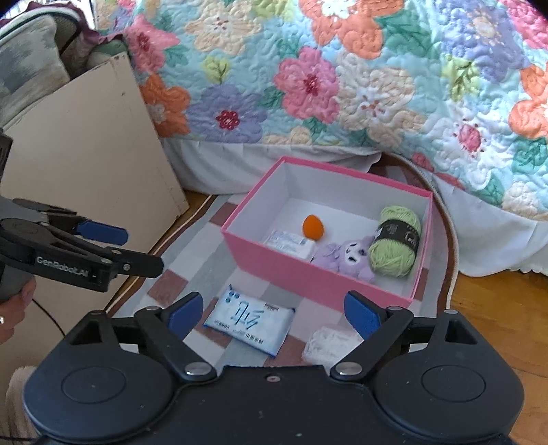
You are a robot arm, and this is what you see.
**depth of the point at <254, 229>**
45.4 centimeters

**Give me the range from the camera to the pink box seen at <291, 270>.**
35.1 centimeters

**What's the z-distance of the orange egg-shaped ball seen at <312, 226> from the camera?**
44.0 centimeters

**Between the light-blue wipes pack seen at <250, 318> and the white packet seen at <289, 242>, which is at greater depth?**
The white packet

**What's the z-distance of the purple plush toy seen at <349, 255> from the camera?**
38.8 centimeters

